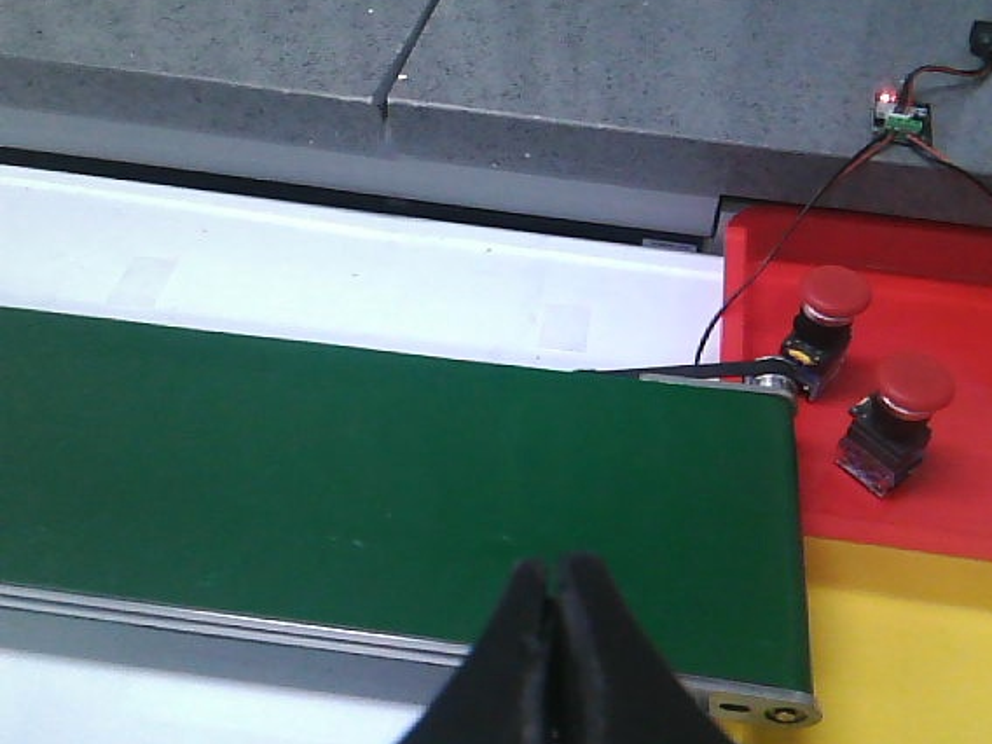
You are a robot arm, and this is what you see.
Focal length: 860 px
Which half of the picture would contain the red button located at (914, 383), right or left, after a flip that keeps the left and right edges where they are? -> right
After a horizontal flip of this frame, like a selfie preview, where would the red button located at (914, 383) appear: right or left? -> left
